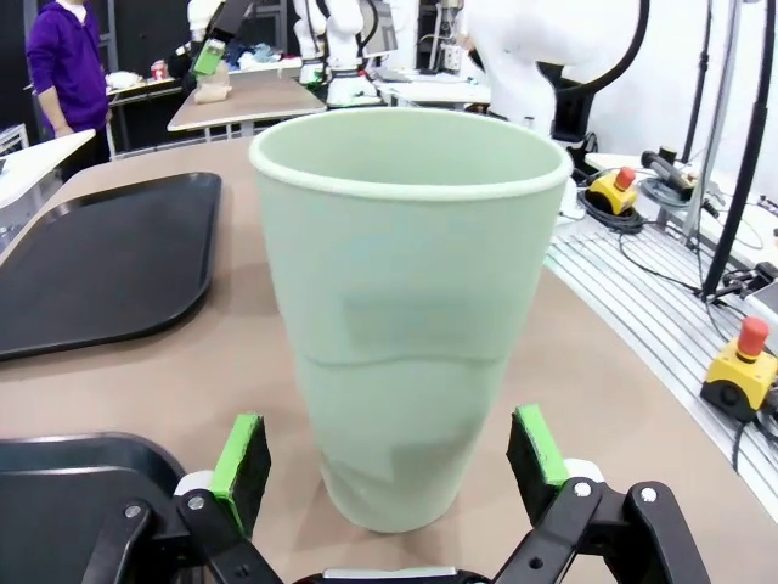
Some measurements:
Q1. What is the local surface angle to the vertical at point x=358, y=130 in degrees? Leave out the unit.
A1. 12

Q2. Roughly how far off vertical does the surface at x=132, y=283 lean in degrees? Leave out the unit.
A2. 89

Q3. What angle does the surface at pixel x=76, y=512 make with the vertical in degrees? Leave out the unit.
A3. 90

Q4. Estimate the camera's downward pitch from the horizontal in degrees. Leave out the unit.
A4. 34

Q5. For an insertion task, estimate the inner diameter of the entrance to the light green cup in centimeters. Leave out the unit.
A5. 8

